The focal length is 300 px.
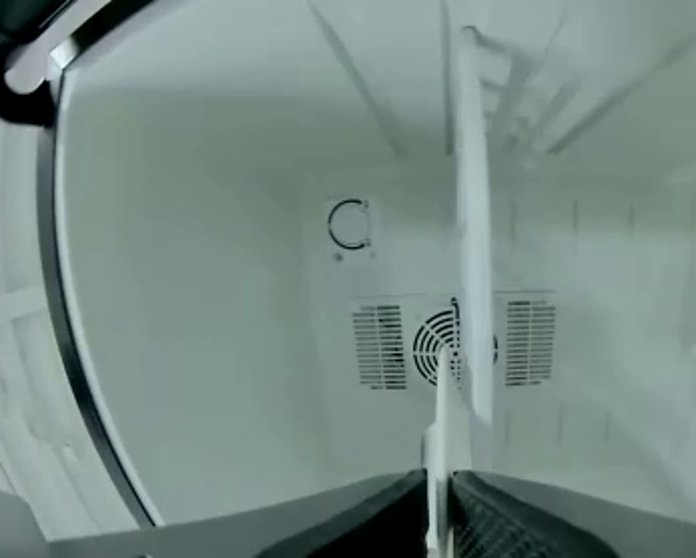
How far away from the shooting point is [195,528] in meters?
0.055

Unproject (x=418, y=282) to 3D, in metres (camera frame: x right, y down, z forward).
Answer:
(0.065, 0.002, 0.280)

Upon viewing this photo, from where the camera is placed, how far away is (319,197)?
29.9cm

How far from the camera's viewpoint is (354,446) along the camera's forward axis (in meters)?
0.307

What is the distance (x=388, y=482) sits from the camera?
0.277 ft

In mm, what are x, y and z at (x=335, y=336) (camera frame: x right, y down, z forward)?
(-13, 57, 306)

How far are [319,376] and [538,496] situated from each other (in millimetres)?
270

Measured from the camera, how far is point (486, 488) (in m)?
0.071

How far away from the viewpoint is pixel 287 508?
67mm

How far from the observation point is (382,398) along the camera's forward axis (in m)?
0.296

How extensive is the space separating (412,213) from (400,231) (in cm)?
2.0

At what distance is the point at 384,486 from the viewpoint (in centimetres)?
8.1

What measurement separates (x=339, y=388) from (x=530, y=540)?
0.275 meters

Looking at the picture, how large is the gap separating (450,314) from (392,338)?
0.062 metres

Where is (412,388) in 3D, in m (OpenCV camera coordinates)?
(0.062, 0.110, 0.286)

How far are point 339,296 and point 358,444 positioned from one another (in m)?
0.165

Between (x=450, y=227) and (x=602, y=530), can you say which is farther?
(x=450, y=227)

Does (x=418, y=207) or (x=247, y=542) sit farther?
(x=418, y=207)

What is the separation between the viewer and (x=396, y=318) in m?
0.288

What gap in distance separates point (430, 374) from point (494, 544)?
230 mm
